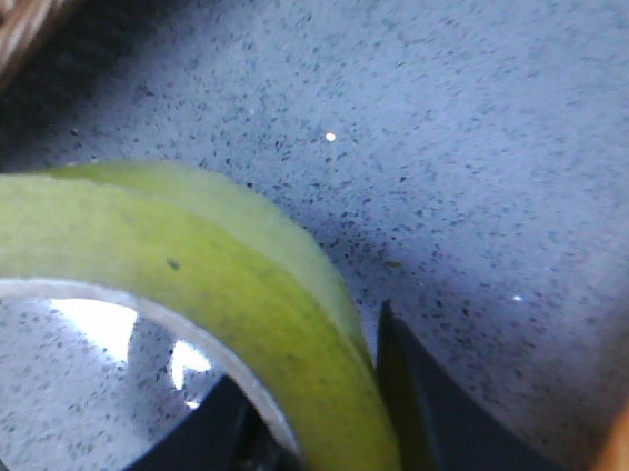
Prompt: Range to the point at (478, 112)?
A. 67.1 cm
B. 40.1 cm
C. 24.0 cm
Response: C

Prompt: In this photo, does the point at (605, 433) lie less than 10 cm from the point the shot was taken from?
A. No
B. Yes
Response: A

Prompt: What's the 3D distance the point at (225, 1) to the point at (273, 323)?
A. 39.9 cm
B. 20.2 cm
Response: B

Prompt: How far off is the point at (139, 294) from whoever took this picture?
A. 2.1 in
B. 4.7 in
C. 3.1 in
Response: C

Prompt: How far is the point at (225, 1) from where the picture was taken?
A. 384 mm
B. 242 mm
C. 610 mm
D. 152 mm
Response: B

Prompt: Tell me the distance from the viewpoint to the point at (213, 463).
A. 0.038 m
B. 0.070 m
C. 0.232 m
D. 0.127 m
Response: B

